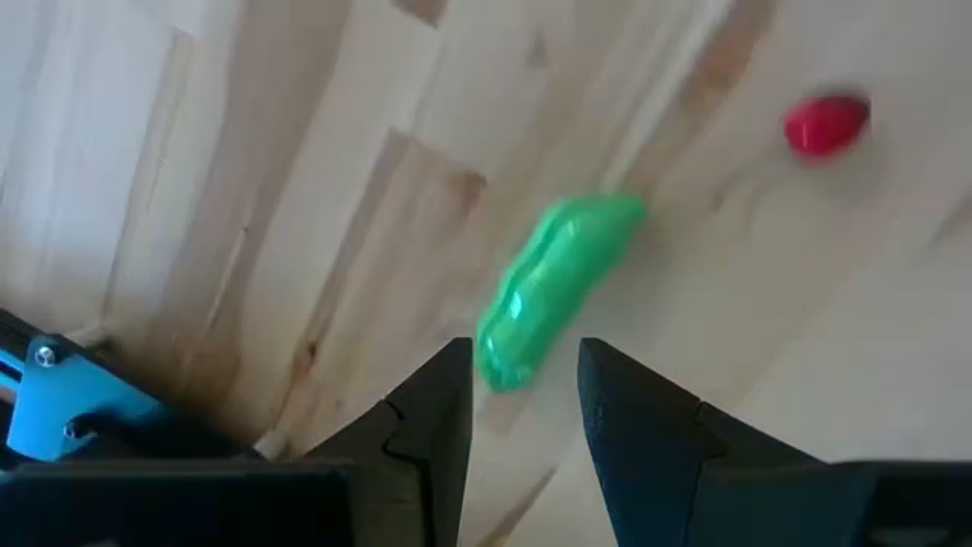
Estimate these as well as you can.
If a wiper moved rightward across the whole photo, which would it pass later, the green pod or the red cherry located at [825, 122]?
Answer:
The red cherry.
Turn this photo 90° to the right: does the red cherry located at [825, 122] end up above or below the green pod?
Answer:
Below.
